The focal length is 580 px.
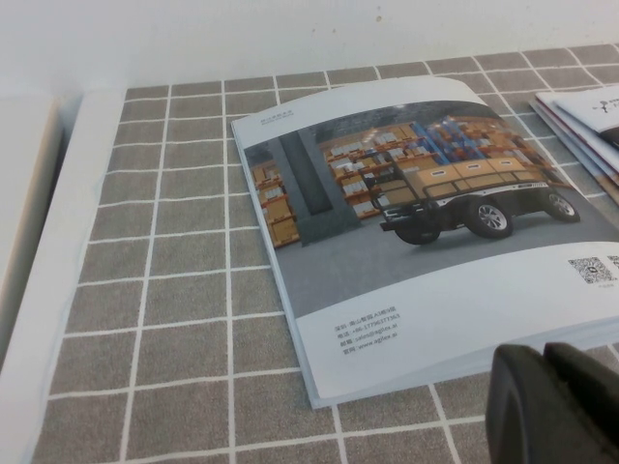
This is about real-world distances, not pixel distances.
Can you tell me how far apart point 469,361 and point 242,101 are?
32.8 centimetres

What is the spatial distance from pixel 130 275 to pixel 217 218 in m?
0.071

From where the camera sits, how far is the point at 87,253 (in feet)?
1.198

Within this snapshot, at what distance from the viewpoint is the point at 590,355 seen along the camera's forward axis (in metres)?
0.298

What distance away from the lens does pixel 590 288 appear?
1.009ft

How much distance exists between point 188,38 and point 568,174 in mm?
338

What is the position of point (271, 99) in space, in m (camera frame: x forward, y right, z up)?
(0.528, -0.031, 0.126)

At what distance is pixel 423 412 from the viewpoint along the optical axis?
27.5 cm

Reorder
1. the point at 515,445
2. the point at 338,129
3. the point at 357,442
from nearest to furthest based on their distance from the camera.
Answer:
the point at 515,445
the point at 357,442
the point at 338,129

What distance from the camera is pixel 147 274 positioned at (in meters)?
0.350

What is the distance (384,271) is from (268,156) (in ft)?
0.517

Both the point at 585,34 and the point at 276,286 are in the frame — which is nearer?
the point at 276,286

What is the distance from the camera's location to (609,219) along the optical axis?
38.4cm

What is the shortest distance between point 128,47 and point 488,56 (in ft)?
1.130

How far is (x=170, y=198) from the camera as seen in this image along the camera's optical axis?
41.0 cm

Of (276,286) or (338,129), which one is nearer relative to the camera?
(276,286)

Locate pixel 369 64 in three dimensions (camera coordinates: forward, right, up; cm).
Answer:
(57.6, 6.3, 17.2)

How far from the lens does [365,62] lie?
573 millimetres

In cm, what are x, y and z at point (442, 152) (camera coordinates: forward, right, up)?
(41.3, 9.6, 6.1)

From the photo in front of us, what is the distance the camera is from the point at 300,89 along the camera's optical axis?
54.1 centimetres

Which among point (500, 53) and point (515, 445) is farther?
point (500, 53)

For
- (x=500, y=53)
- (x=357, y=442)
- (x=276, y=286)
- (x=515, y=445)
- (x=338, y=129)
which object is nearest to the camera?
(x=515, y=445)

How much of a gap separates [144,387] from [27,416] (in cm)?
5.4
